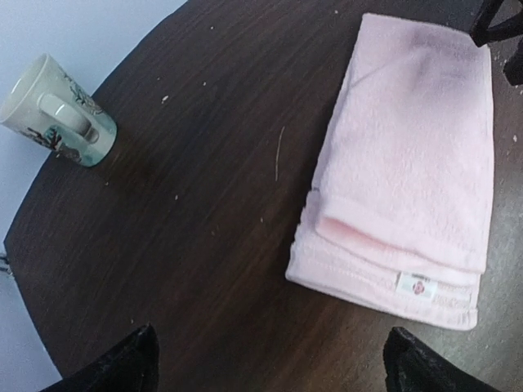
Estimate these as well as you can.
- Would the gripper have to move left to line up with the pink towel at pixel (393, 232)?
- No.
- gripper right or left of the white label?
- Left.
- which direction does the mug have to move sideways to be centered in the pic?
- Right.
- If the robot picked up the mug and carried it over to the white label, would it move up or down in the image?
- Down.
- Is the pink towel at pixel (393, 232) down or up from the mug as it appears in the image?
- Down.
